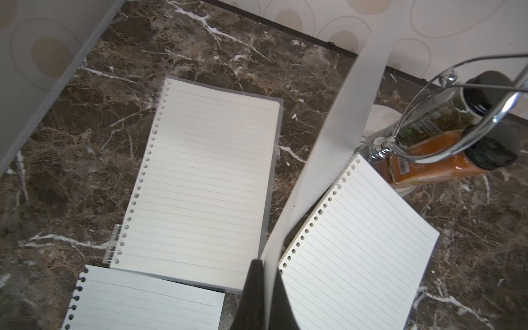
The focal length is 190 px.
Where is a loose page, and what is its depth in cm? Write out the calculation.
Pixel: (142, 302)
Opposite edges: (71, 297), (224, 297)
Apparent span = 224 - 71 = 153 px
True span ≈ 18.0 cm
Depth = focal length * true span / apparent span = 190 * 18.0 / 153 = 22.4 cm
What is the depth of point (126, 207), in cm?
24.7
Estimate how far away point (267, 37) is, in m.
0.333
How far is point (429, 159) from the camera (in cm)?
19.2
